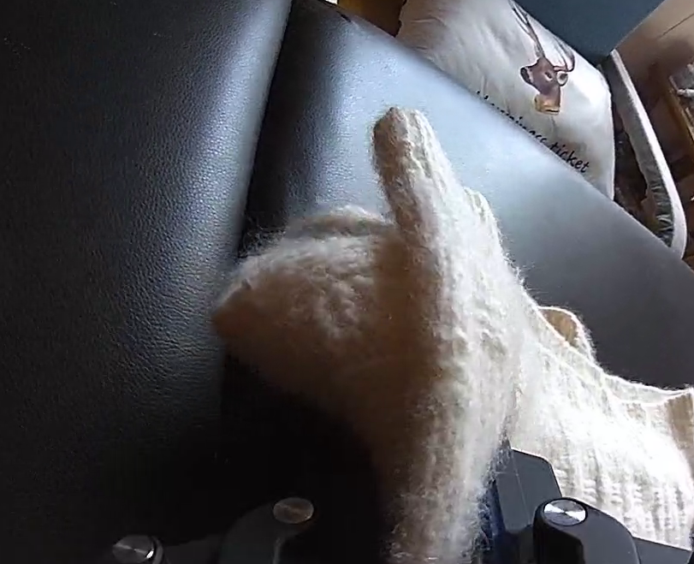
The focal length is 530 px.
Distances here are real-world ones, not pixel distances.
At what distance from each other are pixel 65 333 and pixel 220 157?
0.395 feet

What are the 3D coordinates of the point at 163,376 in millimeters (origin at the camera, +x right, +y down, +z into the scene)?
(-73, 37, 198)

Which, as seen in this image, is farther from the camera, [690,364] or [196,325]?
[690,364]

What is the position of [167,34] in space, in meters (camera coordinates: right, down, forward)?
(-0.107, -0.139, 0.265)

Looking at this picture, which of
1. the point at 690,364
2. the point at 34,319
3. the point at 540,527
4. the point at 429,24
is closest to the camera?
the point at 540,527

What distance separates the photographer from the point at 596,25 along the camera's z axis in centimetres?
89.4

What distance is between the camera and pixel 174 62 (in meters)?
0.261

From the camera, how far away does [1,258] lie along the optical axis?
6.84 inches

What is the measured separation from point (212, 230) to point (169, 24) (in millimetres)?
136

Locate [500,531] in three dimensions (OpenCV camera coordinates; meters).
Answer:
(0.024, 0.042, 0.078)

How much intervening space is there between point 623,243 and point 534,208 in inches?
7.05

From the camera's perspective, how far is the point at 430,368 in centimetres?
9.2

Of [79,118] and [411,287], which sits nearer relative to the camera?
[411,287]

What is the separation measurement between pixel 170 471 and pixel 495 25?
30.80 inches

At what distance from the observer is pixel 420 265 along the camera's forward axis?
0.102 metres

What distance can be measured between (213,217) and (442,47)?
578 millimetres

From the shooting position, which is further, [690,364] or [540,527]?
[690,364]

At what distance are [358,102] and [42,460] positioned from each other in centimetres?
28.0

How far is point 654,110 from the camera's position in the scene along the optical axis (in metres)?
1.341

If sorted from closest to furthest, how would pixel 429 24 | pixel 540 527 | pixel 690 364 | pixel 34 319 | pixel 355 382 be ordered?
pixel 540 527 < pixel 355 382 < pixel 34 319 < pixel 690 364 < pixel 429 24

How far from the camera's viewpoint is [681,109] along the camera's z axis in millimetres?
1170

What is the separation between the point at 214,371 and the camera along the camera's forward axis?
212mm

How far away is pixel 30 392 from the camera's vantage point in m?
0.164
